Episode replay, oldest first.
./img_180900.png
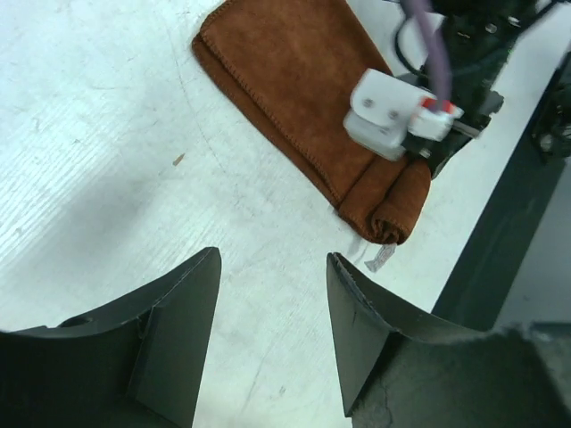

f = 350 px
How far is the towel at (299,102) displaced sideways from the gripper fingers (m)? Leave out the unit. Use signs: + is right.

0.016

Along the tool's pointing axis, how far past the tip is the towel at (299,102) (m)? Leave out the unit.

0.200

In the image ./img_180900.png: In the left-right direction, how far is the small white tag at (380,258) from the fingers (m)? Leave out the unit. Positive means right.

0.109

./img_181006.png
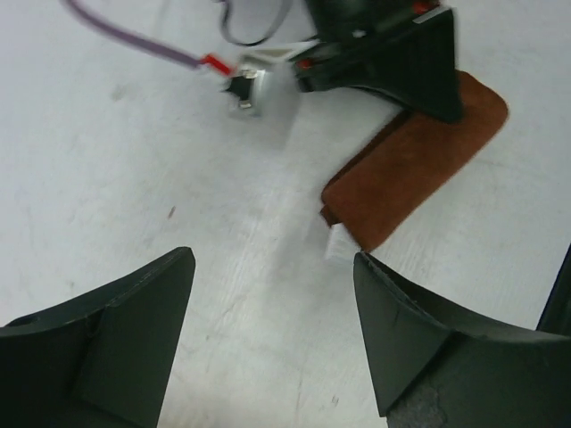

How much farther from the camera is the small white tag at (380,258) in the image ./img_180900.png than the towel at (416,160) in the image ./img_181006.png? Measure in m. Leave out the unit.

0.113

